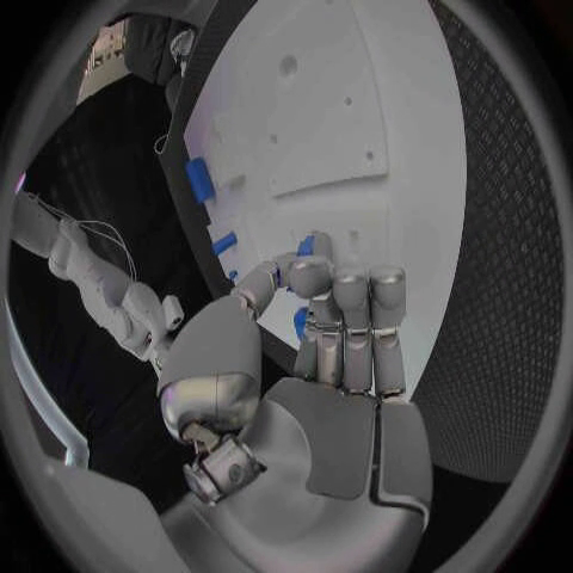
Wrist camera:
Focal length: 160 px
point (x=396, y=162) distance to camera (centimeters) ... 7.5
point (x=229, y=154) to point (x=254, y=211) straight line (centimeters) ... 6.3
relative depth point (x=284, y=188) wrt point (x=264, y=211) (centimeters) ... -4.4
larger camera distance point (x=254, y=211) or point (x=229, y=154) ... point (x=254, y=211)
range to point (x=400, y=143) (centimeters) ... 6.8
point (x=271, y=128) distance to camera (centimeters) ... 11.3
